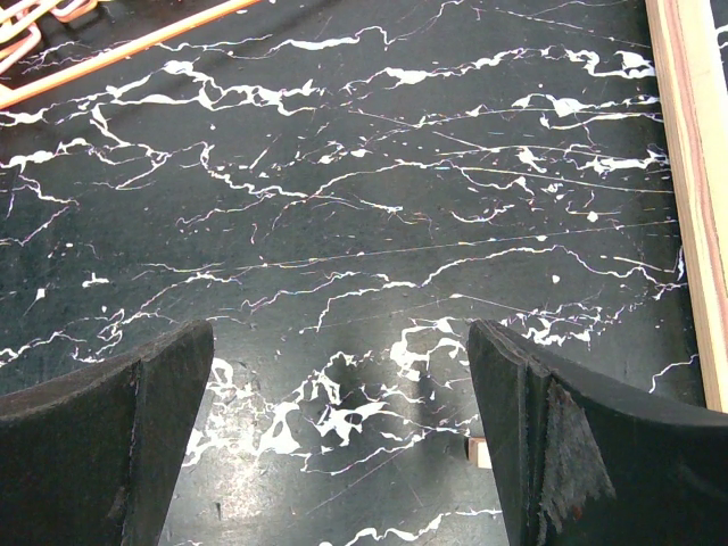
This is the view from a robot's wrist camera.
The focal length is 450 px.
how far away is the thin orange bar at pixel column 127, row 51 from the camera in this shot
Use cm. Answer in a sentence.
Looking through the camera, the thin orange bar at pixel column 127, row 51 is about 29.0 centimetres away.
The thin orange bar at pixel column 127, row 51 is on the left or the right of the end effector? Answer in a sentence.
To bring the tool in line with the thin orange bar at pixel column 127, row 51, nudge it left.
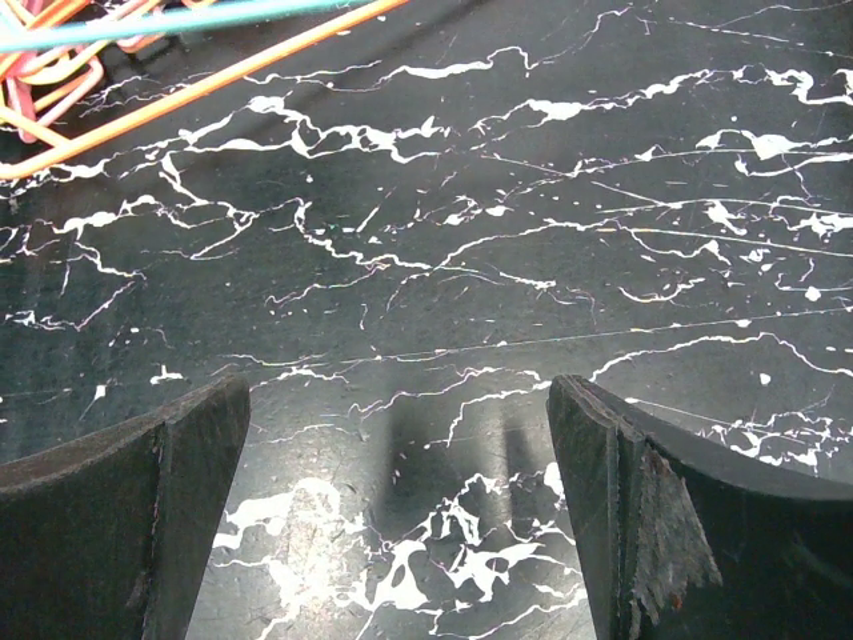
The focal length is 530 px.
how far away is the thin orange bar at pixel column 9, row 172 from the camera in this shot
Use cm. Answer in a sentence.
Looking through the camera, the thin orange bar at pixel column 9, row 172 is about 25.7 centimetres away.
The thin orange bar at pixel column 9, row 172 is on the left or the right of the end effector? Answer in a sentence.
To bring the tool in line with the thin orange bar at pixel column 9, row 172, nudge it left.
